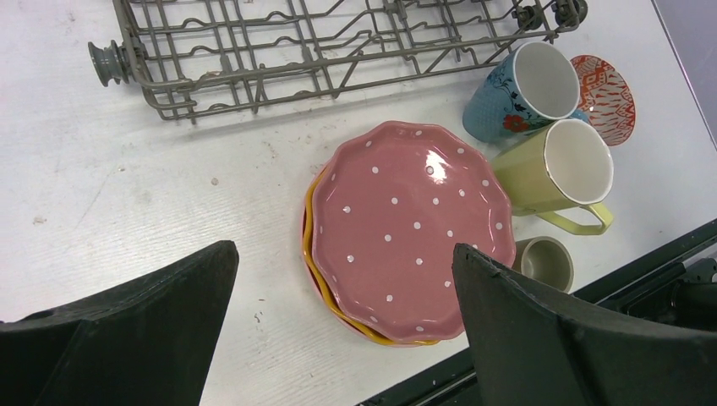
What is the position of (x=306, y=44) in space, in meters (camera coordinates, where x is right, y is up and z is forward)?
(-0.054, 0.175, 0.391)

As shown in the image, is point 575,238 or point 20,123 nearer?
point 20,123

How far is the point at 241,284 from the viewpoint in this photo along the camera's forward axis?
330 mm

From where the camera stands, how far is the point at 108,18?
334mm

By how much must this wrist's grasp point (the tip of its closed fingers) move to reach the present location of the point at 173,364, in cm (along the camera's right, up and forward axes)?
(-4.5, -2.6, -5.0)

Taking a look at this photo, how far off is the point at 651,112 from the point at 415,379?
1.755 feet

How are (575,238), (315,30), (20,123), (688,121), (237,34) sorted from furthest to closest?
1. (688,121)
2. (575,238)
3. (315,30)
4. (237,34)
5. (20,123)

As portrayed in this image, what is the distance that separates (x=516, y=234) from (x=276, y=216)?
0.277 metres

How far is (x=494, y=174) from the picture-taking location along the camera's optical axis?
38.6cm

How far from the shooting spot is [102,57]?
0.803 ft

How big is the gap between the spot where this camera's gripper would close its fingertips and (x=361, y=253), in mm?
172

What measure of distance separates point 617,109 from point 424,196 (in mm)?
319

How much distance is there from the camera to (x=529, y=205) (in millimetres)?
359

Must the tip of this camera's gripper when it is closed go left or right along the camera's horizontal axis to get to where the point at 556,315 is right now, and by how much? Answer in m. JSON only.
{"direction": "right", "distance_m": 0.046}

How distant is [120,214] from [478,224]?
12.75 inches

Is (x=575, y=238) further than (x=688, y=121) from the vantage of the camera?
No

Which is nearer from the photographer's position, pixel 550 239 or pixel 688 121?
pixel 550 239

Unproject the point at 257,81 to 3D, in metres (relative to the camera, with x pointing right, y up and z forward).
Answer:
(-0.097, 0.124, 0.359)

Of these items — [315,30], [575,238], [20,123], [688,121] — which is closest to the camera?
[20,123]

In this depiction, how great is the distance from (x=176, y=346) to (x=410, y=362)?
307 millimetres

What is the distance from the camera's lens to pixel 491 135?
410mm

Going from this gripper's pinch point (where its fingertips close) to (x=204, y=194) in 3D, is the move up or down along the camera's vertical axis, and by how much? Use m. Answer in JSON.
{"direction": "up", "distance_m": 0.028}

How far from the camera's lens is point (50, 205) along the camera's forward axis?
0.296m

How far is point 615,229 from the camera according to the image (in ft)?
1.588

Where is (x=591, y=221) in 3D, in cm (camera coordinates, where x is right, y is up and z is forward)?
(29.7, -1.7, 45.8)

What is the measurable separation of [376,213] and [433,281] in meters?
0.080

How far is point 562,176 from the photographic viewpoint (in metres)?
0.365
